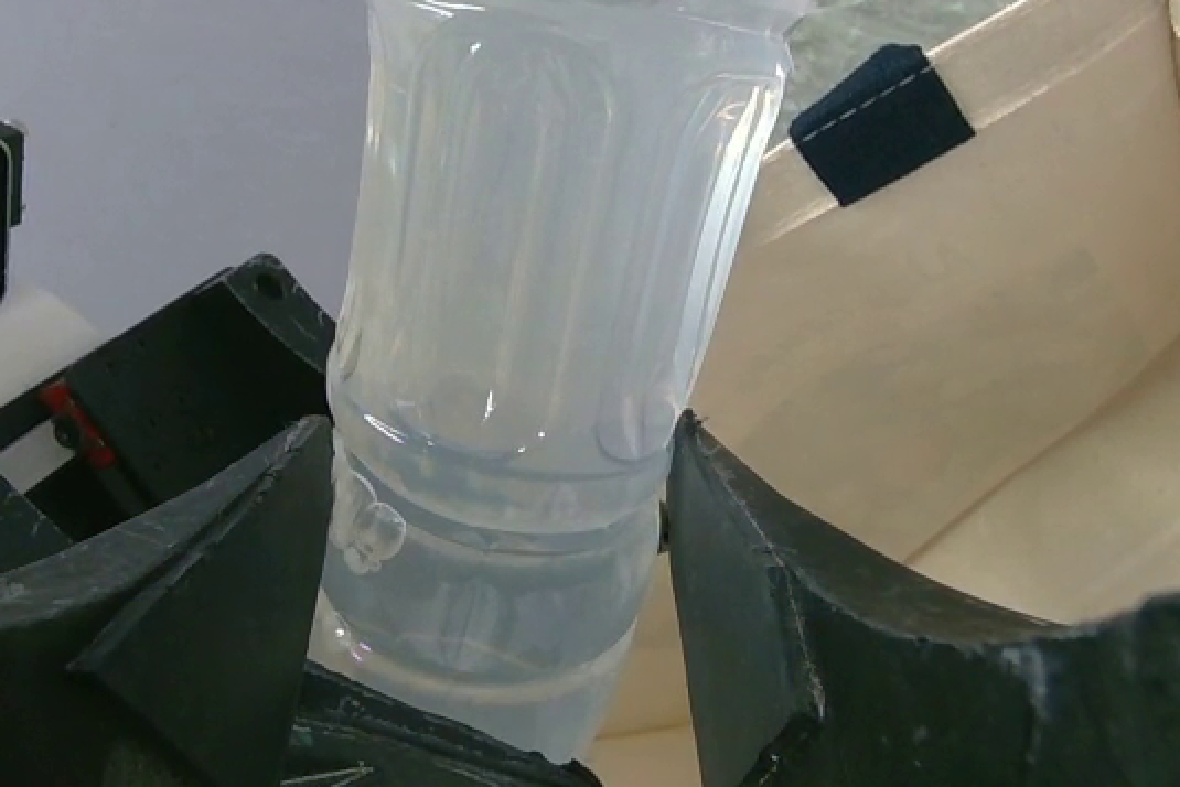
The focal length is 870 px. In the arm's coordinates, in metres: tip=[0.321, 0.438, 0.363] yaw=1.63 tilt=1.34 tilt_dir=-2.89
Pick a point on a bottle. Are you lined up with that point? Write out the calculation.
Bottle: at (578, 23)
Spot straight below the gripper: (1001, 597)
Gap right in the image ≈ 0.048 m (measured parallel to the ground, though from here the point appears left of the landing spot)
Gap up in the image ≈ 0.036 m
Image right, in the arm's axes = (cos(yaw), sin(yaw)) = (cos(1.63), sin(1.63)) = (-0.059, 0.998)
Image up, in the arm's axes = (-sin(yaw), cos(yaw)) = (-0.998, -0.059)
Move = gap right · image right + gap up · image up = 0.048 · (-0.059, 0.998) + 0.036 · (-0.998, -0.059) = (-0.039, 0.046) m
Target = tip + move = (0.321, 0.438) + (-0.039, 0.046) = (0.282, 0.484) m
Length of the move = √((-0.039)² + 0.046²) = 0.060 m
Lined up (within 0.02 m)? 0.060 ≥ 0.02, so no
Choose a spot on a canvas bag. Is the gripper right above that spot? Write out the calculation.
Canvas bag: at (964, 358)
Spot straight below the gripper: (1001, 597)
Gap right in the image ≈ 0.029 m (measured parallel to the ground, though from here the point appears left of the landing spot)
Gap up in the image ≈ 0.072 m
Image right, in the arm's axes = (cos(yaw), sin(yaw)) = (cos(1.63), sin(1.63)) = (-0.059, 0.998)
Image up, in the arm's axes = (-sin(yaw), cos(yaw)) = (-0.998, -0.059)
Move = gap right · image right + gap up · image up = 0.029 · (-0.059, 0.998) + 0.072 · (-0.998, -0.059) = (-0.074, 0.025) m
Target = tip + move = (0.321, 0.438) + (-0.074, 0.025) = (0.247, 0.463) m
Length of the move = √((-0.074)² + 0.025²) = 0.078 m
Lined up (within 0.02 m)? 0.078 ≥ 0.02, so no
